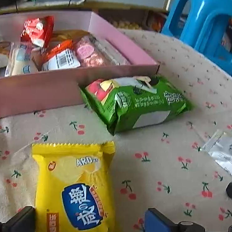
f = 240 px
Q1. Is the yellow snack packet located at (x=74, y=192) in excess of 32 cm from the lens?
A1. no

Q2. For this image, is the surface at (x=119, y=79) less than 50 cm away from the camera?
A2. yes

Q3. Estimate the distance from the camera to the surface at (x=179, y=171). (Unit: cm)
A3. 20.8 cm

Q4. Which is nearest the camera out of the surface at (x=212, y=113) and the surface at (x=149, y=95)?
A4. the surface at (x=149, y=95)

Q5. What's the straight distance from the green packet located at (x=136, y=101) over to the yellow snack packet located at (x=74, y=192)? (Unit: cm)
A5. 10.2 cm

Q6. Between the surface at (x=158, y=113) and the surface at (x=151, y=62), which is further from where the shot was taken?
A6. the surface at (x=151, y=62)

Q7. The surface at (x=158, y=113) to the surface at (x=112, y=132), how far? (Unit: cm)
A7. 5.1 cm

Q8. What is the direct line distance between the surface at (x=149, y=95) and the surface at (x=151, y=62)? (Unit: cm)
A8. 7.4 cm

